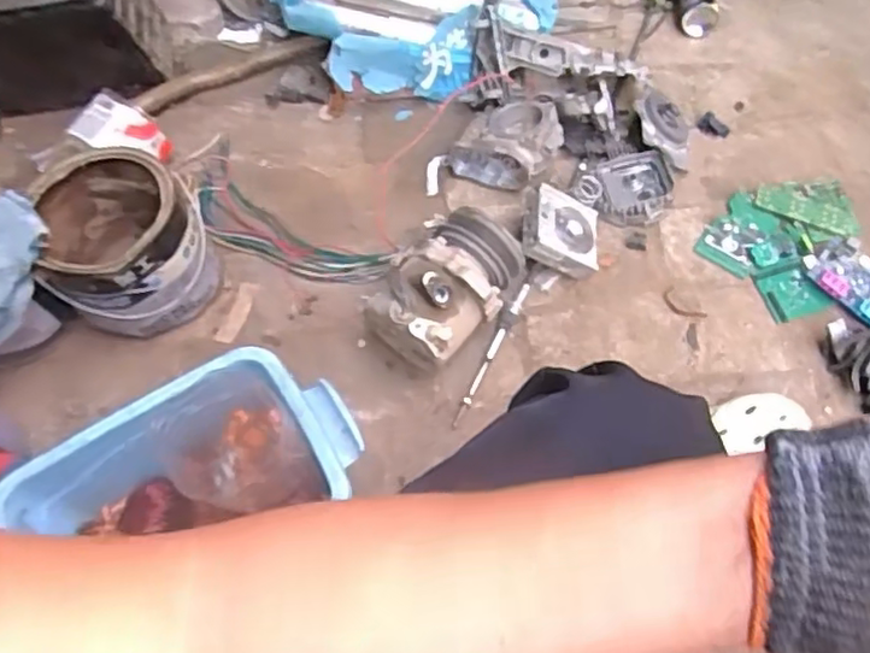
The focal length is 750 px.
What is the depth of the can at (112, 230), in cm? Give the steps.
Opposite edges: (37, 265), (222, 265)
Real size ≈ 20.4 cm
Size in pixels = 222 - 37 = 185 px
Distance = focal length * real size / size in pixels = 750 * 20.4 / 185 = 82.7 cm
